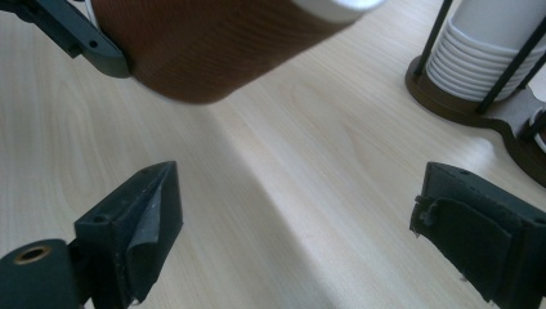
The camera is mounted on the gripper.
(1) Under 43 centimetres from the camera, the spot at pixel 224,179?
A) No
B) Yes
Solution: B)
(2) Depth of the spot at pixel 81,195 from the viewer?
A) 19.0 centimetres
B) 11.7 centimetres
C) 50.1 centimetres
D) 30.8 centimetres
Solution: A)
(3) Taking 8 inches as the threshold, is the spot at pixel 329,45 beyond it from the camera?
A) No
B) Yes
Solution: B)
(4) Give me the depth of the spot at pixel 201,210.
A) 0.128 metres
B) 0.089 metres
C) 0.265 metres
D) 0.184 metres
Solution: D)
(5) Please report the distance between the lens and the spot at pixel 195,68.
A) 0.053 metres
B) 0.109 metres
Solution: B)
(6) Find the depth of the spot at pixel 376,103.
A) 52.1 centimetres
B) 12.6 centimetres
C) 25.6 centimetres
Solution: C)
